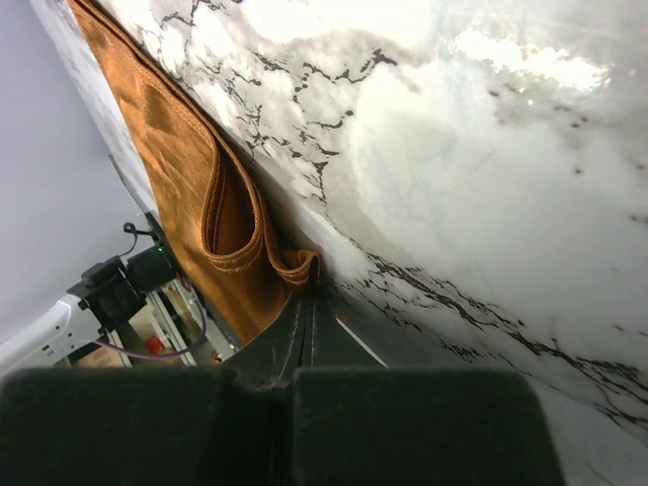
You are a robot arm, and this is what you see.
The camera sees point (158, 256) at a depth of 0.60 metres.
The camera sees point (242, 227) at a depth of 0.17 metres.
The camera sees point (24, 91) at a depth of 0.62 metres.
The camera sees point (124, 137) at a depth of 0.42 metres.
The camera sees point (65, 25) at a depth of 0.37 metres.
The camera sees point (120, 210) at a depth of 0.84 metres.
